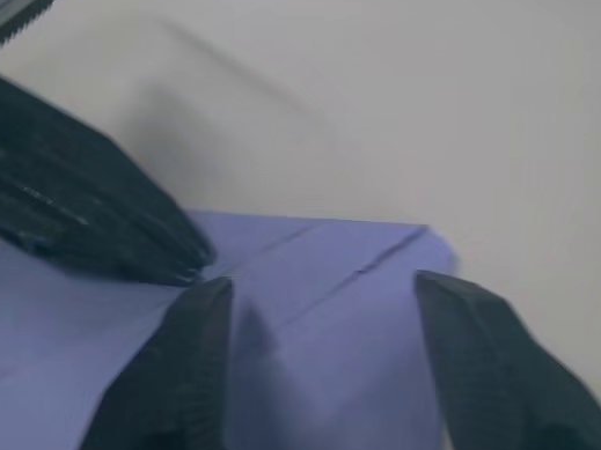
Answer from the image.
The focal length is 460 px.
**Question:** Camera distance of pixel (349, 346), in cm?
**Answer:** About 10.2 cm.

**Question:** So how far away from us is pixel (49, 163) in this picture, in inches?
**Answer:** About 4.2 in.

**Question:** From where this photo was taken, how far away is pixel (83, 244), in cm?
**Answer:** About 10.5 cm.

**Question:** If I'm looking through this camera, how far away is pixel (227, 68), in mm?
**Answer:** About 184 mm.

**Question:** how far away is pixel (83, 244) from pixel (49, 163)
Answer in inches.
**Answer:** About 0.8 in.

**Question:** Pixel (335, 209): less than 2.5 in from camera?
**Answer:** No.

